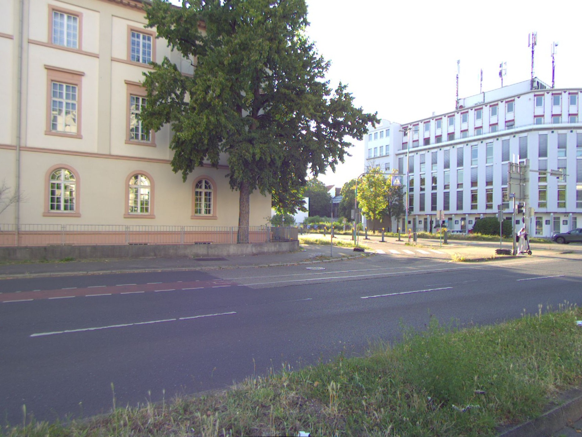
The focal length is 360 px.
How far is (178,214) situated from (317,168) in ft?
27.0

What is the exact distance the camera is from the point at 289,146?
1853 centimetres

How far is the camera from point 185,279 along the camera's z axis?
32.5ft

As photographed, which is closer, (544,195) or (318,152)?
(318,152)

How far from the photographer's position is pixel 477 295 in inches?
305

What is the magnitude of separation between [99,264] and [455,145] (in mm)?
63017

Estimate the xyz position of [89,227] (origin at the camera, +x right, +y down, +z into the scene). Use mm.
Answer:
(-10180, 458, 17864)

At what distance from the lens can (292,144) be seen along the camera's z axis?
17.9 metres

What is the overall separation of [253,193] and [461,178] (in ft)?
167

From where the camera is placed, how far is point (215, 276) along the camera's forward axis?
1073 centimetres

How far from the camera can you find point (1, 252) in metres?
12.8

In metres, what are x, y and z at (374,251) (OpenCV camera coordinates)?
(5.57, 2.10, 24.01)

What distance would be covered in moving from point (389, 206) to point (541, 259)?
52726 millimetres

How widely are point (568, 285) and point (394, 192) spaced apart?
59801 millimetres

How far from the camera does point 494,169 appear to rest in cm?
5788

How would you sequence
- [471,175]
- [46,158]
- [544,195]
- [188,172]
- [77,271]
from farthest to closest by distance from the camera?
[471,175], [544,195], [188,172], [46,158], [77,271]

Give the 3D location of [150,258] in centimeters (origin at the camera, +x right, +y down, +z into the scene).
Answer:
(-580, 156, 1457)

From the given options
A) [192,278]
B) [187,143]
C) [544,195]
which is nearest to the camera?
[192,278]

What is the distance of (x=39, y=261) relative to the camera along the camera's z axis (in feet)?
42.0

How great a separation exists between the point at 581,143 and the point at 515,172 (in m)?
37.3

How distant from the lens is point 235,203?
21.9 metres

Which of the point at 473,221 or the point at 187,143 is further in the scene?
the point at 473,221

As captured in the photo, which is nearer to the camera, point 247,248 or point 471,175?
point 247,248
